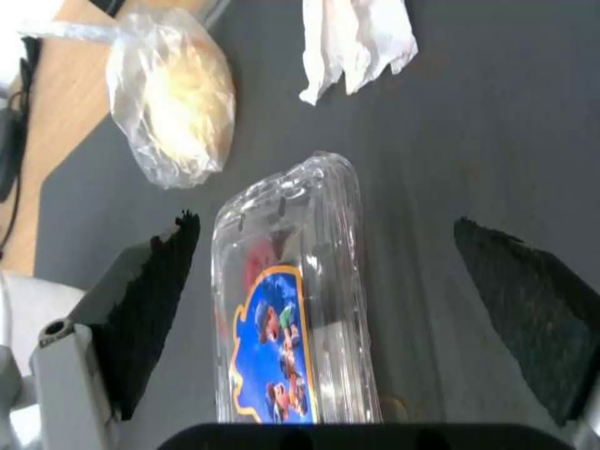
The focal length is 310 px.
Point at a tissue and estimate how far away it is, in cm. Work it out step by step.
Pixel: (357, 44)
Opposite edges: (303, 52), (417, 52)
Size in pixels = 417 - 303 = 114 px
Physical size ≈ 6.7 cm
Depth = focal length * physical size / size in pixels = 310 * 6.7 / 114 = 18.2 cm
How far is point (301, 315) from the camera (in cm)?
14.4
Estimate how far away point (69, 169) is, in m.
0.441
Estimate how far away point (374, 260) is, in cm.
17.5
